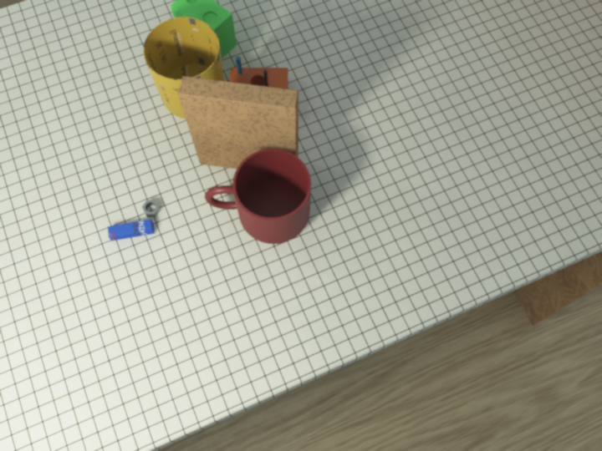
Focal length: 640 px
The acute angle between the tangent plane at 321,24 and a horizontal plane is 0°.
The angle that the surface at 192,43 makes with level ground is 88°.
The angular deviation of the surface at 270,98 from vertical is 90°.
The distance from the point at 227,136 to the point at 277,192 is 4 in.
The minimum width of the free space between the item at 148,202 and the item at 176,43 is 4 in.
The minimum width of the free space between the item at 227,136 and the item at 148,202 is 3 in.
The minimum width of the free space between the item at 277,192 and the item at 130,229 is 3 in.
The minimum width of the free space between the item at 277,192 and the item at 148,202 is 3 in.
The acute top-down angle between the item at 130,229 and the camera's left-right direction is 11°.
